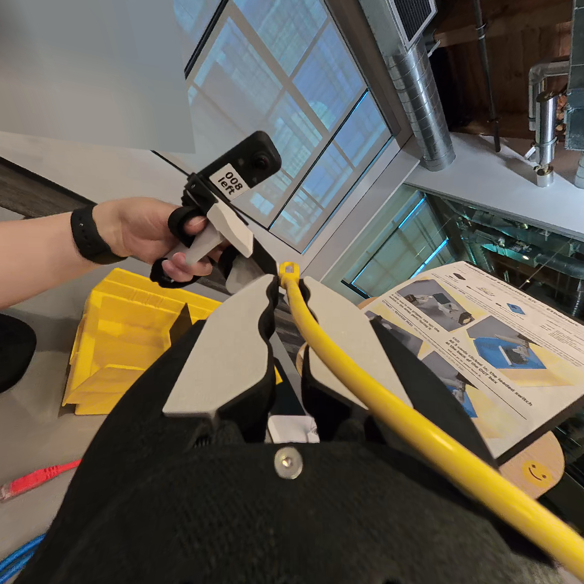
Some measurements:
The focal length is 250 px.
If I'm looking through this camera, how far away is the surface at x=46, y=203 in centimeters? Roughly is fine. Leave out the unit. 189
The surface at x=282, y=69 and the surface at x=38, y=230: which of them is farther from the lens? surface at x=282, y=69
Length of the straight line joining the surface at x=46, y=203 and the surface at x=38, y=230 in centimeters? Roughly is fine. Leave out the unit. 239
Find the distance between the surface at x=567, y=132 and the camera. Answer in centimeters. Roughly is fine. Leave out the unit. 178
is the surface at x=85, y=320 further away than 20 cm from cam Yes.
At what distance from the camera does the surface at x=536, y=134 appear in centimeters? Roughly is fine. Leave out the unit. 191
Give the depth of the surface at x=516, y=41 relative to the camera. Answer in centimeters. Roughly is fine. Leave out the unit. 215
